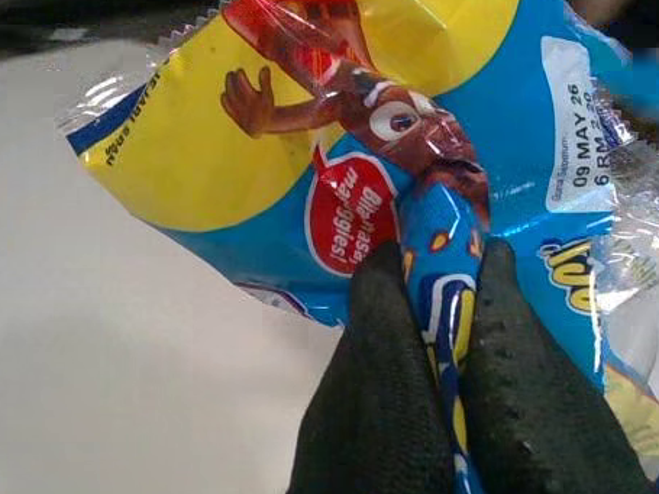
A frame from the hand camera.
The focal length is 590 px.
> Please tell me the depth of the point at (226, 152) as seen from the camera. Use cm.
about 10.2 cm
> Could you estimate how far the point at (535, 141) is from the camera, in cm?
about 10.2 cm
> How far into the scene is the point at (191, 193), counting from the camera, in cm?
about 10.7 cm
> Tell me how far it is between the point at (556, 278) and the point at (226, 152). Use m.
about 0.062 m
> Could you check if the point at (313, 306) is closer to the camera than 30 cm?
yes
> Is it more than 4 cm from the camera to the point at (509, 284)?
yes
